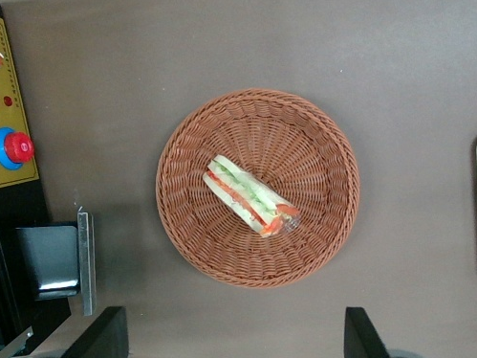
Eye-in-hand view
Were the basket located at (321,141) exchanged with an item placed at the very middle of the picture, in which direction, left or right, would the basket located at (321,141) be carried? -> left
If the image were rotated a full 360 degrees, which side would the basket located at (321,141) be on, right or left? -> right
